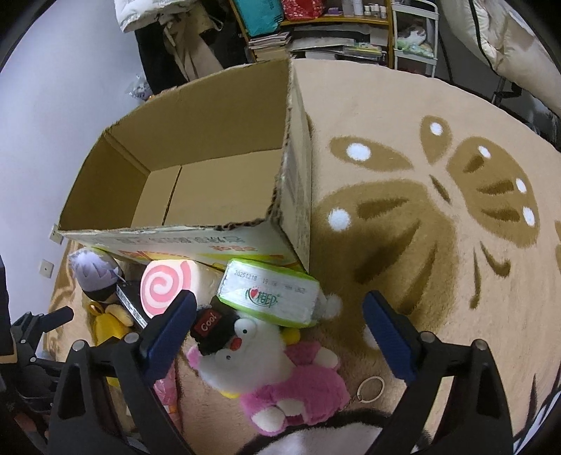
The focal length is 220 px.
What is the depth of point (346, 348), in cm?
14.6
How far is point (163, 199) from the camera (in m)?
0.248
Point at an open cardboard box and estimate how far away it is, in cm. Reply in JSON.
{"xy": [196, 174], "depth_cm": 25.0}
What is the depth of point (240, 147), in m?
0.232
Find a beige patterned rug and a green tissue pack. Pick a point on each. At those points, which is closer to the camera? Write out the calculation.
Beige patterned rug: at (438, 217), depth ≈ 16.4 cm
Green tissue pack: at (270, 294), depth ≈ 10.8 cm
Compare the depths: 10.8 < 16.4
Closer to the camera: green tissue pack
